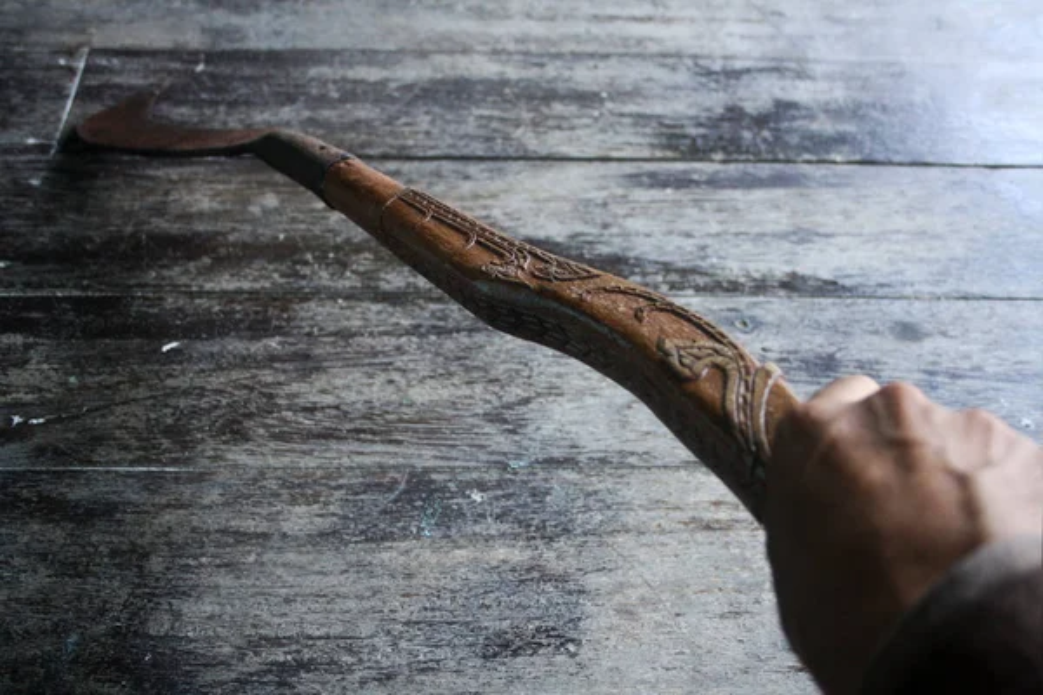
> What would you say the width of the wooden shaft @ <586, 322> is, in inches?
Around 1.7 in.
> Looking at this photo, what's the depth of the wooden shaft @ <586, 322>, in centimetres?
Around 72.2 cm.
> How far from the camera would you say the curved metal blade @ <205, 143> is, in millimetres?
Around 1076 mm.
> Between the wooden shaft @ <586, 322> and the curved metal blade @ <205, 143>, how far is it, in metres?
Around 0.455 m.
